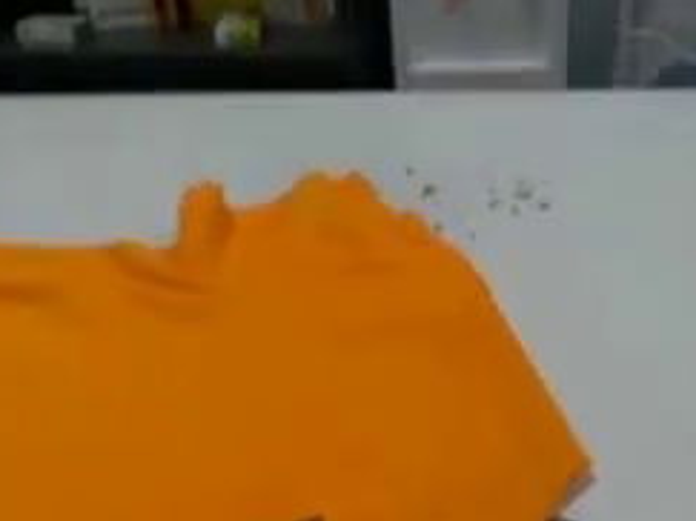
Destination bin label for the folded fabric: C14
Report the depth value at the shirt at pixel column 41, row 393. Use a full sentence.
The distance between the lens and the shirt at pixel column 41, row 393 is 0.457 meters.
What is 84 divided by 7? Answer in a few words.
It is 12.
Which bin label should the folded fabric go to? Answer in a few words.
Bin C14
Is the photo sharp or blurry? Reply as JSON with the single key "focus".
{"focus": "blurry"}
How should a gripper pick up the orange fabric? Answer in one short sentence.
Pinch a raised fold gently and lift slowly so the fabric doesn't drag across the table.
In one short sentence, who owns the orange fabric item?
I can't tell who owns it from the photo.
